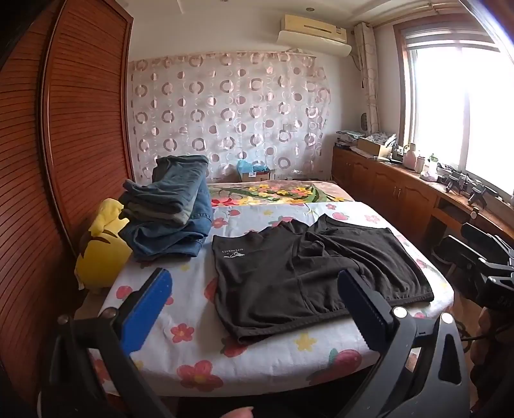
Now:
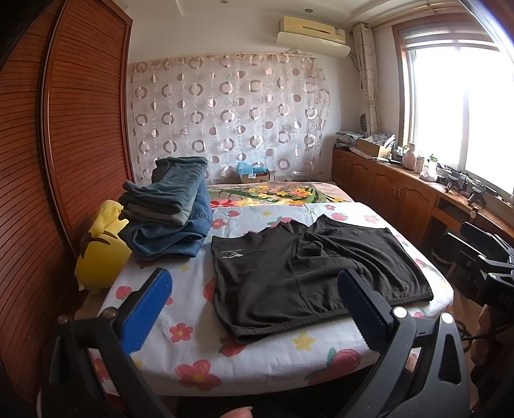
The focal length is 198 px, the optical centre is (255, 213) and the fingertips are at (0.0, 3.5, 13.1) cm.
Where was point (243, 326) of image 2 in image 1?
[244, 327]
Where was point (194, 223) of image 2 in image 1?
[195, 222]
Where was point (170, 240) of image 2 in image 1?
[171, 239]
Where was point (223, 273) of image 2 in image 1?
[224, 273]
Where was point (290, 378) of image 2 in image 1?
[292, 378]
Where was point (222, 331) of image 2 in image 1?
[223, 332]
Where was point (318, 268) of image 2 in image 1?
[319, 268]
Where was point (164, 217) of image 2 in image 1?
[165, 216]
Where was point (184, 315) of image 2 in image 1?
[185, 315]
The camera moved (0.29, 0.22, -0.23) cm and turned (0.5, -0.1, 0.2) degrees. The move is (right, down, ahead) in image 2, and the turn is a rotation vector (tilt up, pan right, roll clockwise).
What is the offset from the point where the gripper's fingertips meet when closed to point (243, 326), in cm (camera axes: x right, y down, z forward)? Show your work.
Same point in image 1: (244, 327)
Lens distortion: too large to triangulate
Depth by eye: about 23.7 cm
Right of the camera: about -1.6 cm
Down from the camera: about 15.4 cm
From the fingertips = (right, down, depth) - fingertips = (-1.6, 15.4, 23.7) - (0.0, 3.5, 13.1) = (-1.6, 11.9, 10.6) cm
Would the fingertips close on that exact spot? no
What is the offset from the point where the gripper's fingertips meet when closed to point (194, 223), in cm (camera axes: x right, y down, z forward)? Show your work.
Same point in image 1: (195, 222)
Lens distortion: small
With the camera's turn undone = (195, 222) rotated by (-0.5, 0.1, -0.2) degrees = (195, 224)
Shift in x = 195 - 194 = 1 px, too small to triangulate
Depth by eye: about 35.9 cm
Right of the camera: about -11.4 cm
Down from the camera: about 1.8 cm
From the fingertips = (right, down, depth) - fingertips = (-11.4, 1.8, 35.9) - (0.0, 3.5, 13.1) = (-11.4, -1.7, 22.8) cm
Would the fingertips close on that exact spot? no
